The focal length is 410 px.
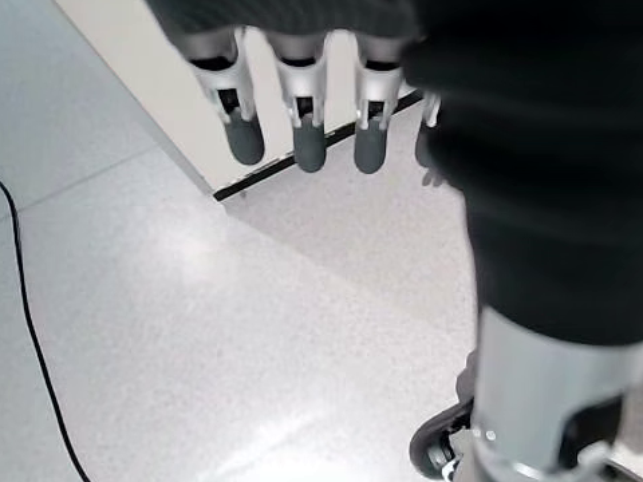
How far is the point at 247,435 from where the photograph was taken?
513mm

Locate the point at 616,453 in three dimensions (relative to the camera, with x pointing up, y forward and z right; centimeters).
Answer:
(-24.0, 42.9, 33.6)

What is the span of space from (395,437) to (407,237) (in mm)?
271

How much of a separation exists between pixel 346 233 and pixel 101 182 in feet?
1.382

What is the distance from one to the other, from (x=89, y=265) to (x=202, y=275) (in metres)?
0.189

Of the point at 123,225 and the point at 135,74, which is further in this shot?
the point at 123,225

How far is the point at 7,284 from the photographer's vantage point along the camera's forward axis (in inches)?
26.68

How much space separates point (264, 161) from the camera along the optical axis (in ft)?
2.144

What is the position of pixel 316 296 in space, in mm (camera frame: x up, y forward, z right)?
(-78, 574, -7)

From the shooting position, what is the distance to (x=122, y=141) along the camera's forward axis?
745mm

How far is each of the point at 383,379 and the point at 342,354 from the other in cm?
6.4

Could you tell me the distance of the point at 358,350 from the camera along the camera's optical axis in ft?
1.738

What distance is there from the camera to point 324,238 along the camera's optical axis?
0.609 meters

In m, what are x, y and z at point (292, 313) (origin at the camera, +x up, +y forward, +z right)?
(-0.102, 0.569, -0.041)

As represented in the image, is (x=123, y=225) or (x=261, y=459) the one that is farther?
(x=123, y=225)

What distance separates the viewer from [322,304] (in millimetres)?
567

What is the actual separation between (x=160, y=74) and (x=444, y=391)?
0.489 m

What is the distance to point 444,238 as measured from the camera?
0.576 meters

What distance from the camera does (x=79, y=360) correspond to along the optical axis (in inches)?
23.72

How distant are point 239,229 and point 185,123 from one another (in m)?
0.161

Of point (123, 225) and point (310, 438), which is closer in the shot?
point (310, 438)
